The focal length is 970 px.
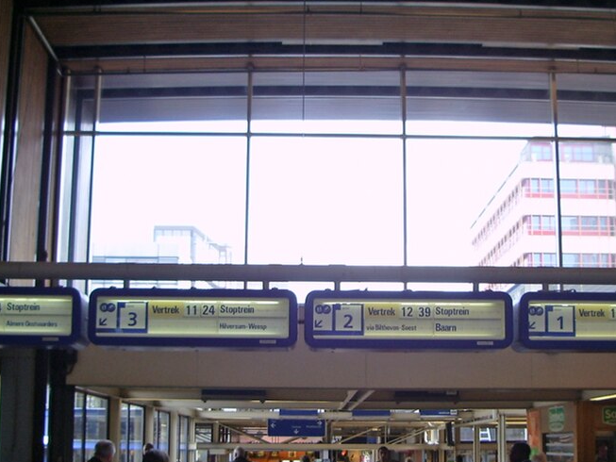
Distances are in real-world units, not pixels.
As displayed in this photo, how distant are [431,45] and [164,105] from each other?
4.32m

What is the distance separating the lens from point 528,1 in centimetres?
1335

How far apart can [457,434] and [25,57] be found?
63.8ft

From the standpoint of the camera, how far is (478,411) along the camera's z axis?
23.7 meters

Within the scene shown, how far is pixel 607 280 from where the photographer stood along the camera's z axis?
9.27 meters

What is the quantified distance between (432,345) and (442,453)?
2267 centimetres

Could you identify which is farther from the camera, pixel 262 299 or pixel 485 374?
pixel 485 374

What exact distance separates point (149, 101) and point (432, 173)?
465 cm

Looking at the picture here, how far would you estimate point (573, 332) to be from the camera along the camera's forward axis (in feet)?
29.6

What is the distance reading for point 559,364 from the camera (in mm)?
14295

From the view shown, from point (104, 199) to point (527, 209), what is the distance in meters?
6.64

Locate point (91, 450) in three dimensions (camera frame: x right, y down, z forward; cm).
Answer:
(-370, 376, 1661)

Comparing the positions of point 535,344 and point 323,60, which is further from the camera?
point 323,60

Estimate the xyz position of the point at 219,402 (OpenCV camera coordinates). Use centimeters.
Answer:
(-175, 339, 1918)

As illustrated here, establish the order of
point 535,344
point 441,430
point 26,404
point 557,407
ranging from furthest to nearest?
point 441,430 > point 557,407 > point 26,404 > point 535,344

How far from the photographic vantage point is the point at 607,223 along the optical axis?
15089mm

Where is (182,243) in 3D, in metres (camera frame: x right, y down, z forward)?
(-1.94, 0.20, 15.09)

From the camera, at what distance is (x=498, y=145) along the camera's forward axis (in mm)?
15443

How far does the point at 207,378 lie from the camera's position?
14.2 metres

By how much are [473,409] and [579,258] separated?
8.06m

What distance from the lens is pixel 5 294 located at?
29.6 ft

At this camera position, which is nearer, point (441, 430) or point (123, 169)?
point (123, 169)

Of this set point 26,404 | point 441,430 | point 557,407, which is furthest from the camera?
point 441,430
